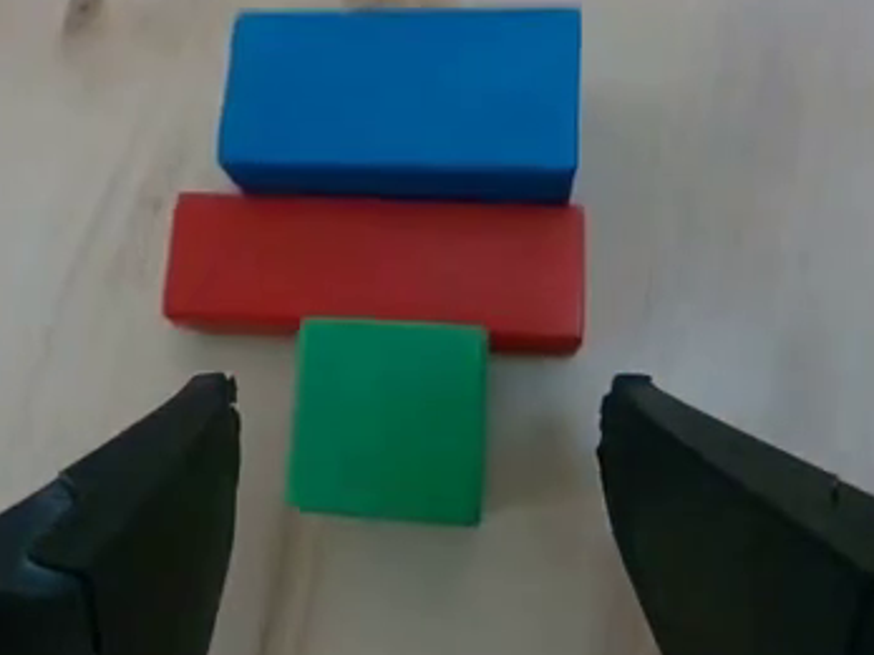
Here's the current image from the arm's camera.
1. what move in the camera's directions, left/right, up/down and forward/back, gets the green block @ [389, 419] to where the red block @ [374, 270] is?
Left 2 mm, then up 22 mm, then forward 17 mm.
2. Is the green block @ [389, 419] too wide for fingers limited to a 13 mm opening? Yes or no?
Yes.
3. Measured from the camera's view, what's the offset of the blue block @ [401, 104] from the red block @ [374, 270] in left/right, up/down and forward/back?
Right 4 mm, then up 27 mm, then back 6 mm.
